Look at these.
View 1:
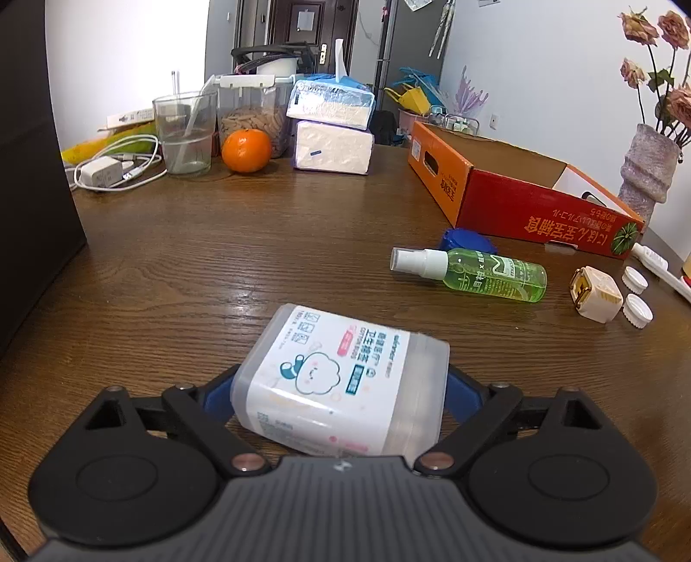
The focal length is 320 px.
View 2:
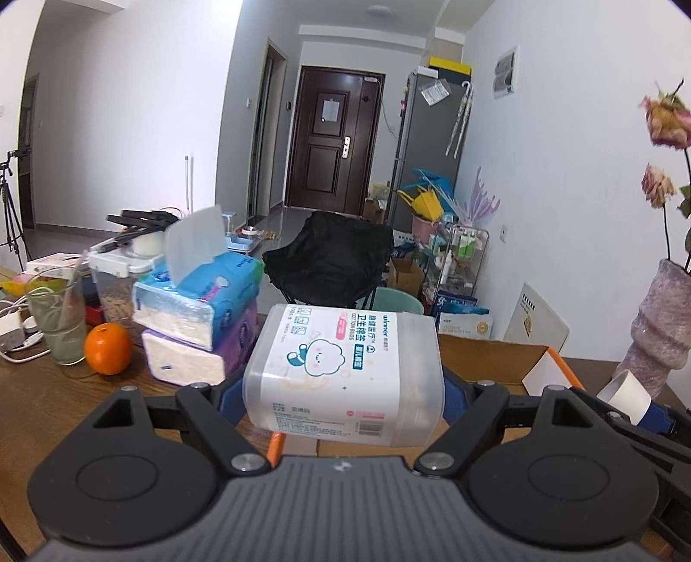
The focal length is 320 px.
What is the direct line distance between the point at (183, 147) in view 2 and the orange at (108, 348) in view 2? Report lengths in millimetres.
approximately 2513 mm
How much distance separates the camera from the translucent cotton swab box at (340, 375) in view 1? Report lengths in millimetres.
approximately 122 mm
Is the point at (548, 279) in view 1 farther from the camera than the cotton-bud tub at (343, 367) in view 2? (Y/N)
Y
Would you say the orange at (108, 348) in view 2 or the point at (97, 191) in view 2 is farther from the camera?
the point at (97, 191) in view 2
